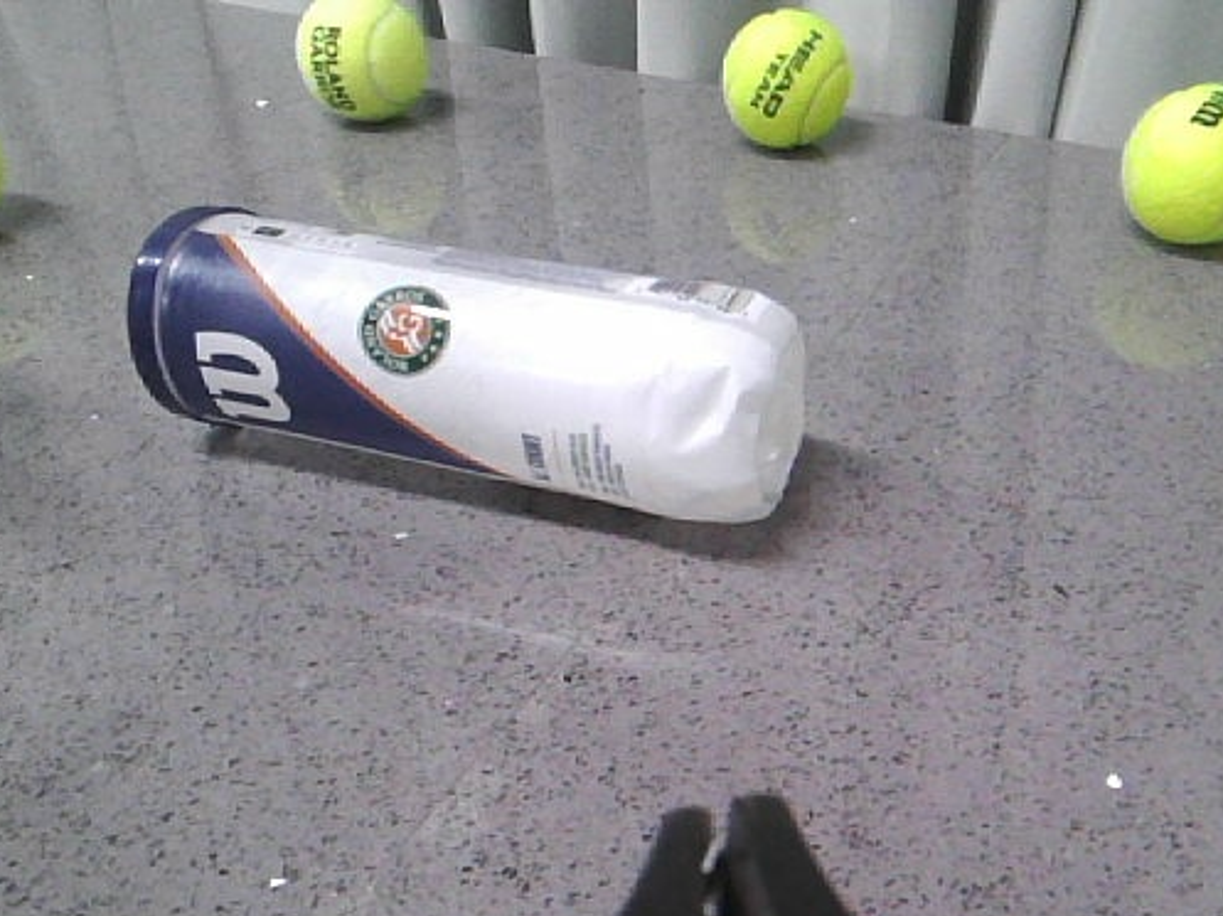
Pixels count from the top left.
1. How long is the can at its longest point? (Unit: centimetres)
22.1 centimeters.
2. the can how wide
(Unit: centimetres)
6.7 centimeters.
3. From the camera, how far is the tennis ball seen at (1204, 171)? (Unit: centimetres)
51.0 centimeters.
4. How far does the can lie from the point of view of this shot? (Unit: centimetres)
35.1 centimeters.
